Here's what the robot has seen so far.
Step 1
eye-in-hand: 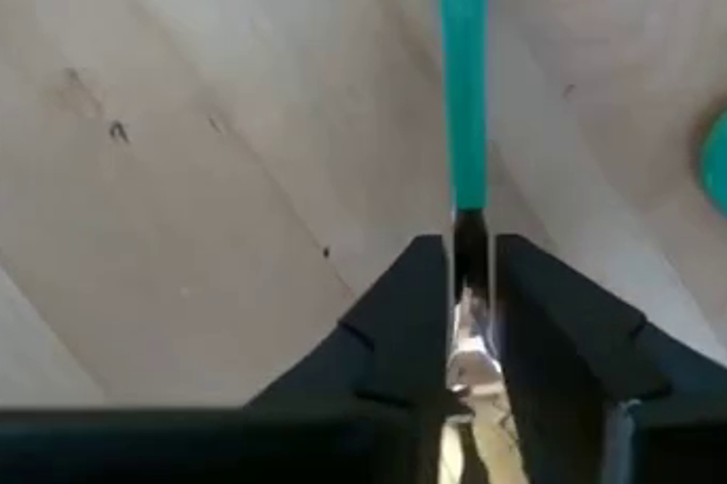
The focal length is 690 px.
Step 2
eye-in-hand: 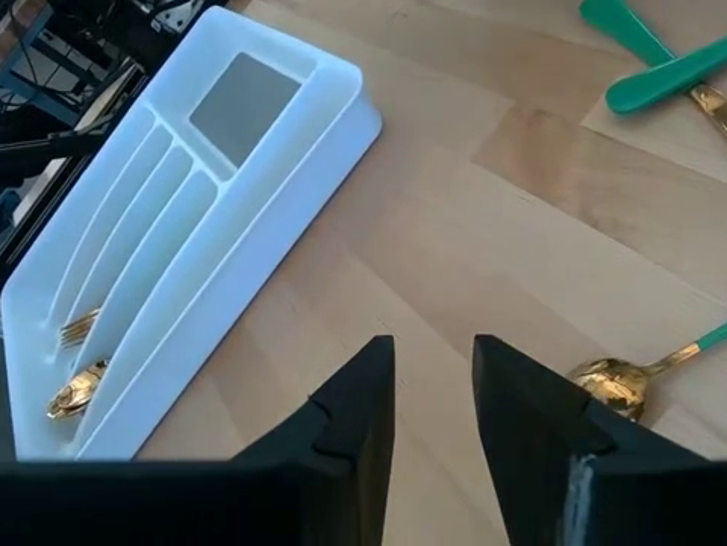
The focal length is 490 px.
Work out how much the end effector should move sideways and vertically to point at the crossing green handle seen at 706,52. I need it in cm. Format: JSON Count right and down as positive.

{"right_cm": 15, "down_cm": -7}

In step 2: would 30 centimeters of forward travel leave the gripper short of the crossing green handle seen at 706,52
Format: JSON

{"result": false}

